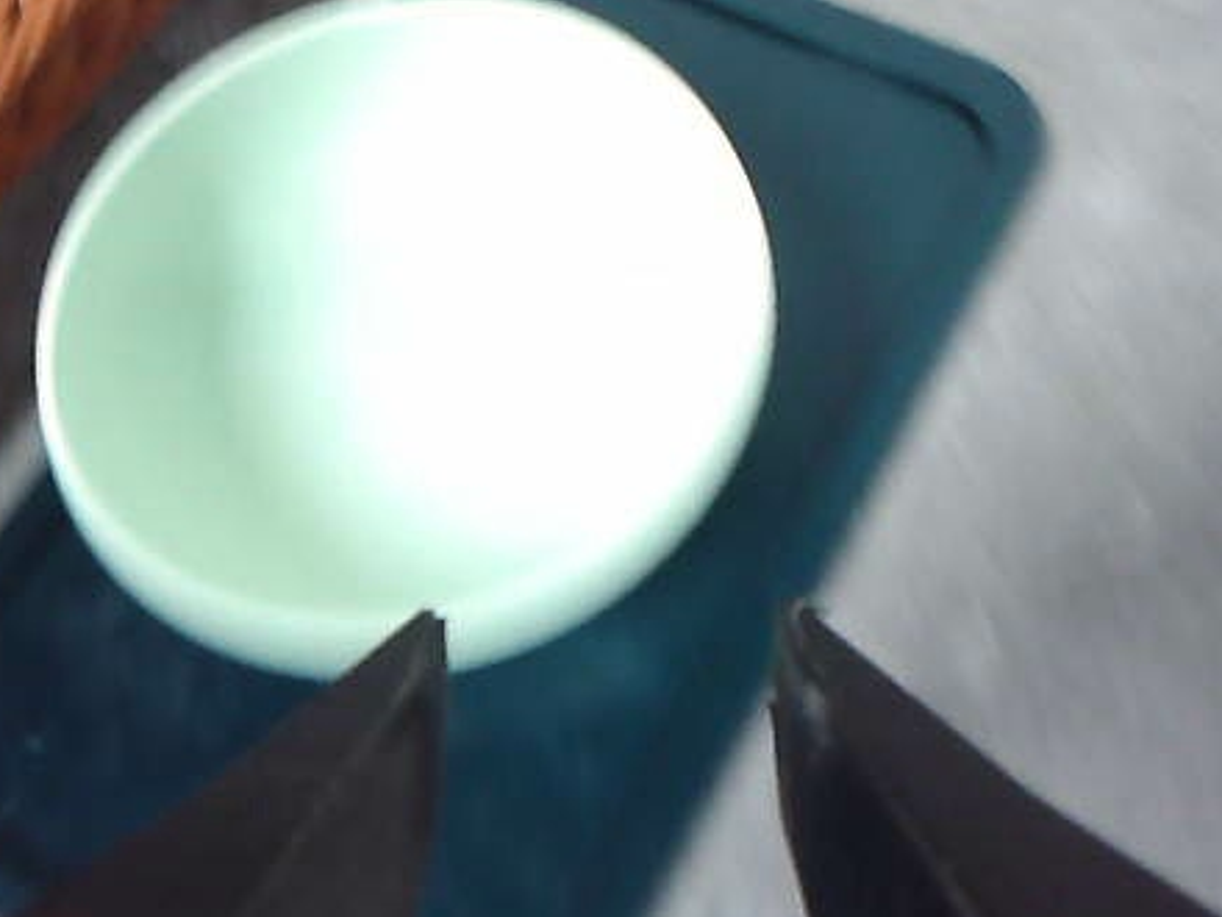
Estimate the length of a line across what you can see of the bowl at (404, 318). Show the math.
Actual size ≈ 13.2 cm
Opposite edges: (38, 356), (772, 302)
Apparent size = √((772 − 38)² + (356 − 302)²) = 736 px
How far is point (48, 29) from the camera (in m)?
0.265
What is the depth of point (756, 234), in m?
0.224
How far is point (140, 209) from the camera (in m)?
0.245
